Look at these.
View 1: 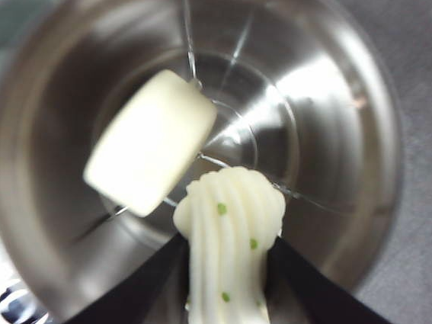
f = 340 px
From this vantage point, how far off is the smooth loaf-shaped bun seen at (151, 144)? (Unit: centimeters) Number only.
13.8
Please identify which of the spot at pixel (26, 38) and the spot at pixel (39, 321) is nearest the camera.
spot at pixel (26, 38)
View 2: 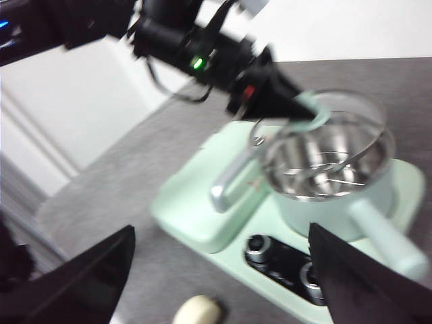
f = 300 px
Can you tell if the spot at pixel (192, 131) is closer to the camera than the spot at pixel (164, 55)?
no
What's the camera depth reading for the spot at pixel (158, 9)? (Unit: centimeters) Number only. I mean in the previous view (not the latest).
14.0
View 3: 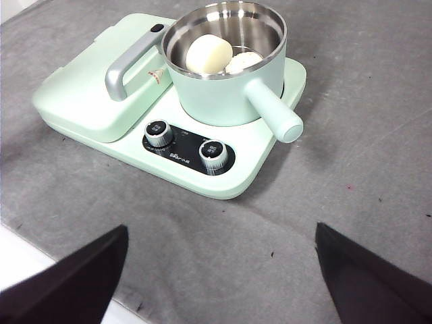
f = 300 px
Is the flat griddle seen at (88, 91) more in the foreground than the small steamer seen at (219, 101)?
no
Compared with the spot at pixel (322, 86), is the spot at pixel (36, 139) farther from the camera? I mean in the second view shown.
yes
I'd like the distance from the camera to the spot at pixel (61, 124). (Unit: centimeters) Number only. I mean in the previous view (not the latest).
141.1
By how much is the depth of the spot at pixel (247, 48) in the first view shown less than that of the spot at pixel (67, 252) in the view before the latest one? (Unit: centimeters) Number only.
48.7
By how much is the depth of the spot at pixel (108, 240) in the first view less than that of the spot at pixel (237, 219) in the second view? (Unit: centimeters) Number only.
26.6
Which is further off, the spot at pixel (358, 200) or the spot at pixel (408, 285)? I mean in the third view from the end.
spot at pixel (408, 285)
